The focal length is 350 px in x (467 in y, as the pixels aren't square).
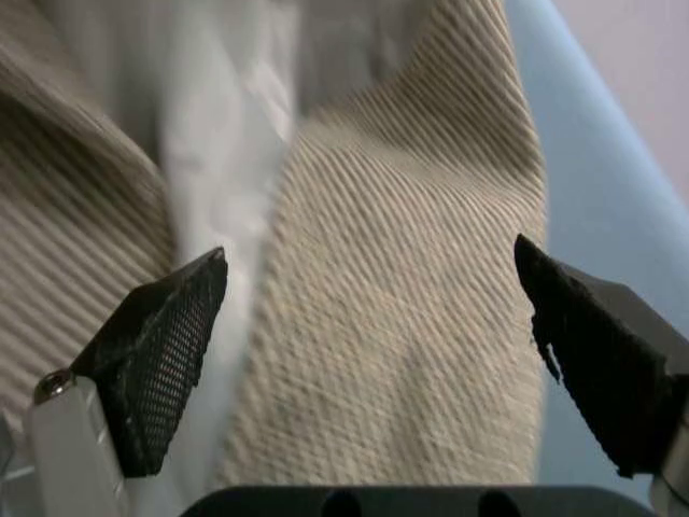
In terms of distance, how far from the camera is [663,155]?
0.468 meters

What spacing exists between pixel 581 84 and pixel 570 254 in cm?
14.9

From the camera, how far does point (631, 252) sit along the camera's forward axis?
0.376m

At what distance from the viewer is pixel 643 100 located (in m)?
0.476

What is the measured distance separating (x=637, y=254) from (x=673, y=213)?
0.052 meters

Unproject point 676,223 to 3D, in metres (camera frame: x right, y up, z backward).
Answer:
(0.364, 0.029, -0.373)

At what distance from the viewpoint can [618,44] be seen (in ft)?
1.591

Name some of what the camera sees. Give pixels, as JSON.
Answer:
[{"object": "ribbed fabric", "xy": [409, 323]}]

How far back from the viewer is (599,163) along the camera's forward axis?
389 mm

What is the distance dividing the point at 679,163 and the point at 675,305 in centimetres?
19.4

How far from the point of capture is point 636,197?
1.240 ft

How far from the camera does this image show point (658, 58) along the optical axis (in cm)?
46.5

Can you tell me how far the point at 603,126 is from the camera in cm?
39.2

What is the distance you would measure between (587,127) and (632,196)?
74 mm

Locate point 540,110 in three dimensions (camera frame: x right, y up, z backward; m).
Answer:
(0.238, 0.133, -0.410)
